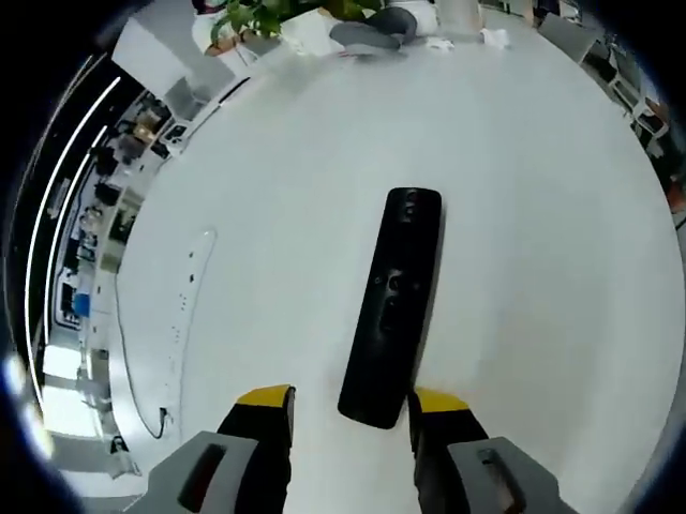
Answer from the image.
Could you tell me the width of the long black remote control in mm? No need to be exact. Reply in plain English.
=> It measures about 37mm.
